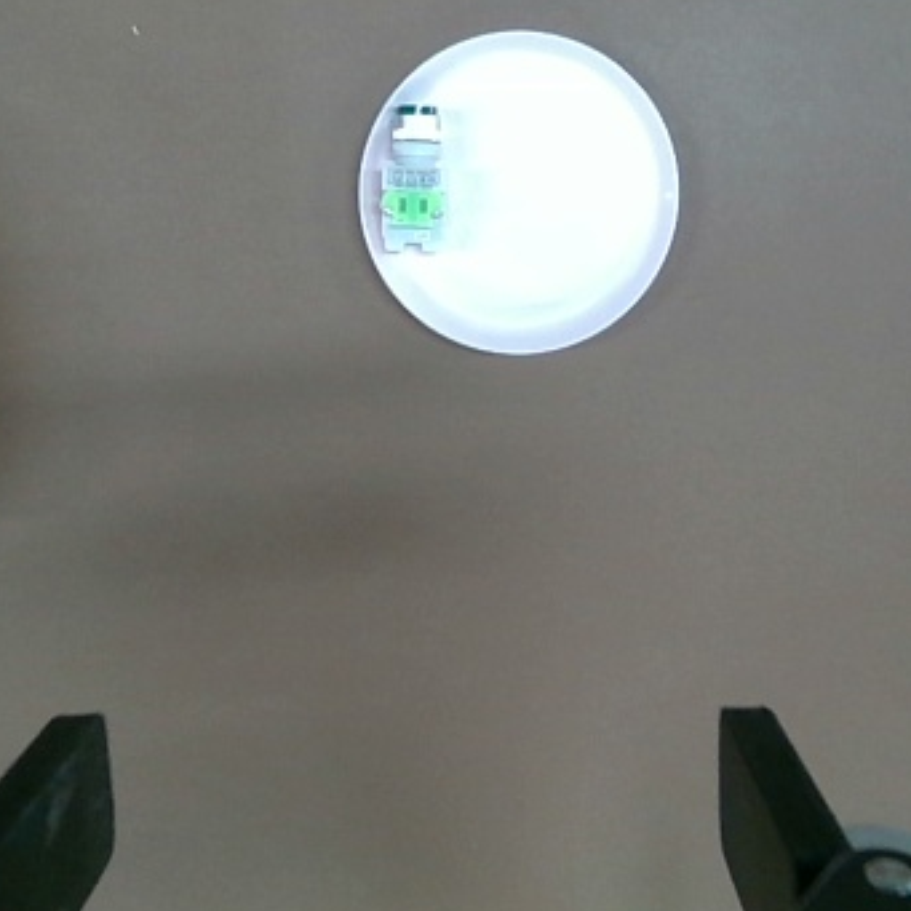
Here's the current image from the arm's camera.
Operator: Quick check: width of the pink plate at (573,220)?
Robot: 18.5 centimetres.
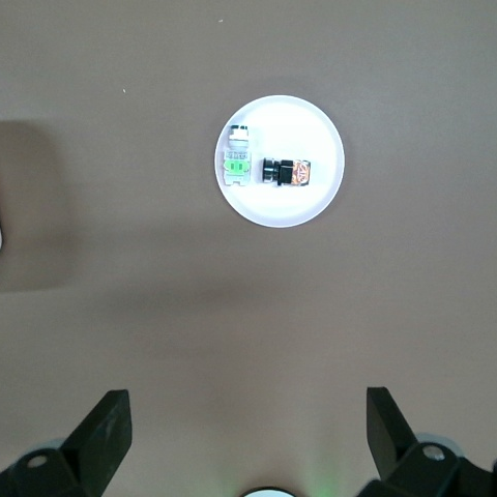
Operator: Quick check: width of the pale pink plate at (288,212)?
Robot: 18.5 centimetres.
